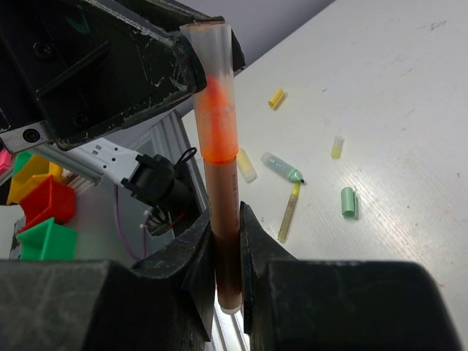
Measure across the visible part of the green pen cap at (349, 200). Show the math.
Physical span ~ 4.5 cm
Opposite edges: (349, 187), (349, 217)
Apparent span = 217 - 187 = 30 px
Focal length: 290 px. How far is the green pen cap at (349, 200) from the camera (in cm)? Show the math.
Distance from the camera = focal length * physical span / apparent span = 290 * 4.5 / 30 = 43.5 cm
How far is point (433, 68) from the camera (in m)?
0.47
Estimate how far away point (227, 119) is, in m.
0.09
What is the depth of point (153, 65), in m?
0.08
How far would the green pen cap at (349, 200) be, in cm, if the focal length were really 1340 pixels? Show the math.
Distance from the camera = focal length * physical span / apparent span = 1340 * 4.5 / 30 = 201.0 cm
